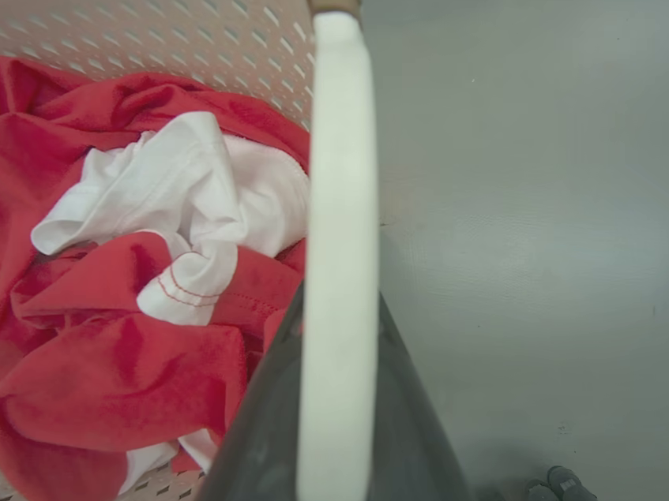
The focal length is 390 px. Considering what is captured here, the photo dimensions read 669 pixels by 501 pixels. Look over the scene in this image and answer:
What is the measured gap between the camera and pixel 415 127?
325 millimetres

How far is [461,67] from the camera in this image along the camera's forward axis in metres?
0.319

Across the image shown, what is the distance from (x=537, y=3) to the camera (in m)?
0.306

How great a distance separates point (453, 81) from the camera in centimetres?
31.9
